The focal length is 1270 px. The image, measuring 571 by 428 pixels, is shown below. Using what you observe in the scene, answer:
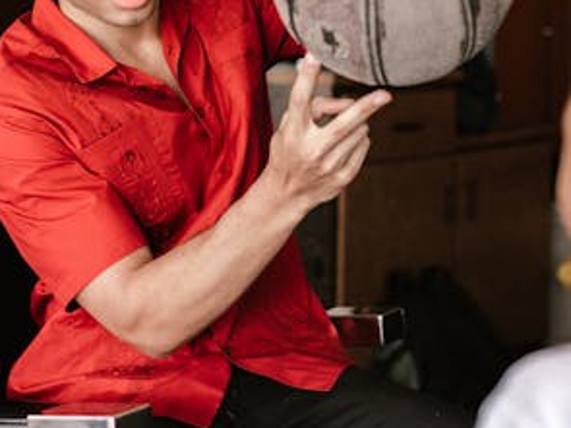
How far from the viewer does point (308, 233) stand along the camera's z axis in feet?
11.5

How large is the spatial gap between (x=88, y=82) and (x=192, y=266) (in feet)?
1.03

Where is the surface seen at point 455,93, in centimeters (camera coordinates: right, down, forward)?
(54, -38, 403)

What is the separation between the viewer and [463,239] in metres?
4.06

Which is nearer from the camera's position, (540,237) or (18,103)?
(18,103)

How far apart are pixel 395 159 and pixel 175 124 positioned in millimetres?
2195

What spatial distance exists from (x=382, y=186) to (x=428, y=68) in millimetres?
2331

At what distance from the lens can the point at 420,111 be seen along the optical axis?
3.81 metres

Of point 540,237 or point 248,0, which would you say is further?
point 540,237

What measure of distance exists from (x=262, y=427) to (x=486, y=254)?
105 inches

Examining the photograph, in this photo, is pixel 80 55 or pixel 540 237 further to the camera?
pixel 540 237

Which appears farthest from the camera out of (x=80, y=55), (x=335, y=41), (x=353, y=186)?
(x=353, y=186)

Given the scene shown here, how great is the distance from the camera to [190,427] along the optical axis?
1.57 m

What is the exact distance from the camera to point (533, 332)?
4480mm

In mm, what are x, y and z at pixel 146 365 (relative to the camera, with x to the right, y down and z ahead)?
(-170, 183, 1562)

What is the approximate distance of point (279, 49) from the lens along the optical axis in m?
1.85

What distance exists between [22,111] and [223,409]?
449 mm

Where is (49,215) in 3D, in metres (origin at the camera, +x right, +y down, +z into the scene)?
(-0.28, 0.00, 1.48)

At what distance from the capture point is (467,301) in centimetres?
379

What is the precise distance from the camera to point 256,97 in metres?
1.73

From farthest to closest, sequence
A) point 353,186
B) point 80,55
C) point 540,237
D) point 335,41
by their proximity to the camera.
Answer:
point 540,237
point 353,186
point 80,55
point 335,41

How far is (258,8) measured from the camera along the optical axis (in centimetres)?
182

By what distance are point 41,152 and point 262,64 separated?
394 millimetres
